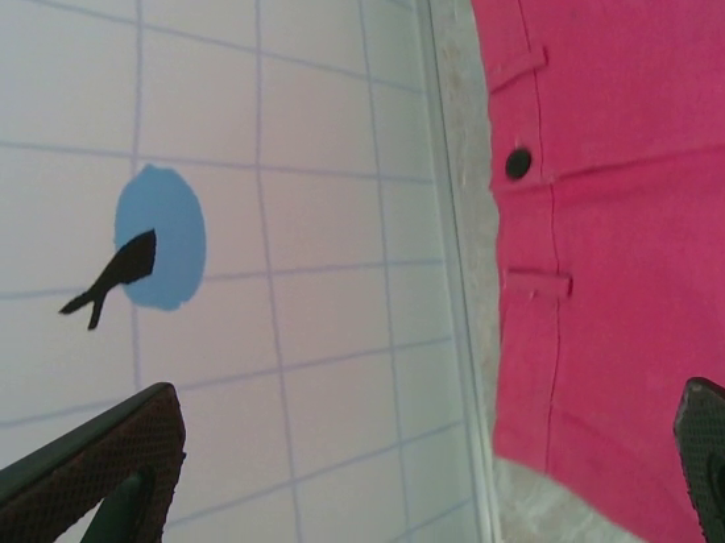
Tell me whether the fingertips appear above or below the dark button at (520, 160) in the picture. In the picture, the fingertips are below the dark button at (520, 160).
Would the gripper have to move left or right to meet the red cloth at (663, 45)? Right for the red cloth at (663, 45).
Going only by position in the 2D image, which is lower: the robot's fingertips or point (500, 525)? In the 2D image, point (500, 525) appears lower than the robot's fingertips.
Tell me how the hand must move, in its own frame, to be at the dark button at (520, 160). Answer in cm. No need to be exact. It's 6 cm to the right, 4 cm down and 25 cm forward in the gripper's frame.
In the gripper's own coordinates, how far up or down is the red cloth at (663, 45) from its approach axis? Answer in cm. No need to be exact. The gripper's vertical error to the red cloth at (663, 45), expressed in its own frame, is 4 cm up.
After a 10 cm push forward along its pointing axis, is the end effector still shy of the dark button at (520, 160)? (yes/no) Yes
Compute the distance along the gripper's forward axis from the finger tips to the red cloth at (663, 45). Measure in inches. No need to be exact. 9 in forward.
